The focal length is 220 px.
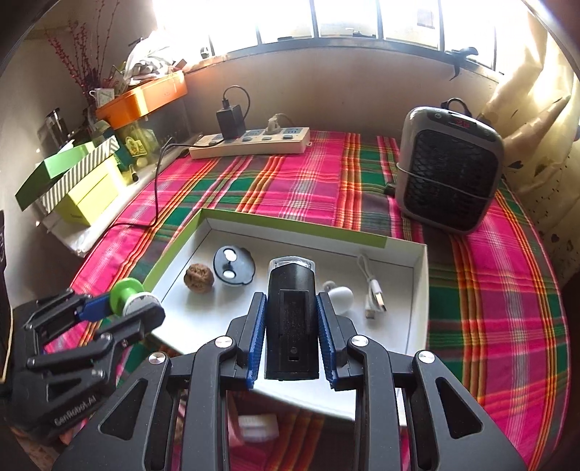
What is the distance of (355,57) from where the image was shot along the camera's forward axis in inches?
13.01

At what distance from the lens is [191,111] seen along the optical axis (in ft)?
1.744

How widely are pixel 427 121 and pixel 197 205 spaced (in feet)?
1.021

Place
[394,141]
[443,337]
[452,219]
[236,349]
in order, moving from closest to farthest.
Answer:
[236,349], [443,337], [452,219], [394,141]

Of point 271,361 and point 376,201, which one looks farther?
point 376,201

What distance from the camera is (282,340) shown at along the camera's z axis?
0.101 meters

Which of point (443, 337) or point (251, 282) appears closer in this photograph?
point (443, 337)

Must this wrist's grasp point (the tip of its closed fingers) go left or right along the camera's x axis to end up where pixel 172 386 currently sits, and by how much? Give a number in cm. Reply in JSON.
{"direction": "left", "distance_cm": 4.3}

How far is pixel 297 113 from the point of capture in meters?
0.472

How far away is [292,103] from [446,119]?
1.327 ft

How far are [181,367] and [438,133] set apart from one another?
24.6 cm

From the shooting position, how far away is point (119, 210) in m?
0.361

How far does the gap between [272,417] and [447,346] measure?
5.95 inches

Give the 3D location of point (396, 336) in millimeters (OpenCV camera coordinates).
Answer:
(88, 76, 156)

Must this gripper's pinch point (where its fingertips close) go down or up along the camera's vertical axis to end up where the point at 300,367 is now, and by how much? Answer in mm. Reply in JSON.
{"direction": "down", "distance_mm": 23}

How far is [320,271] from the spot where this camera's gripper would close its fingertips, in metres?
0.084

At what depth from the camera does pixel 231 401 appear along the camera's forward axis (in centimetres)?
13.5

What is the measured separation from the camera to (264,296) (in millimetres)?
114

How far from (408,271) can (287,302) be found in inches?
5.57

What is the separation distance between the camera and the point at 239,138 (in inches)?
16.02

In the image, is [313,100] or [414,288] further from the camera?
[313,100]

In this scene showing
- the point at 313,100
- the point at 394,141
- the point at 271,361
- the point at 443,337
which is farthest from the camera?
the point at 313,100

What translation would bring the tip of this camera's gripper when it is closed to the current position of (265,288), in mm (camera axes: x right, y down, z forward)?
(-22, 5, 74)

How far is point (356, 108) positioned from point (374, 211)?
31.1 cm

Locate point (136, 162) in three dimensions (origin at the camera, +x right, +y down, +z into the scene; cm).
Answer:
(-43.0, -23.1, 49.8)

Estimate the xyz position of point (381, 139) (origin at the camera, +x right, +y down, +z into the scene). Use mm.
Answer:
(191, -212, 394)

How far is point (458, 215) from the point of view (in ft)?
0.615
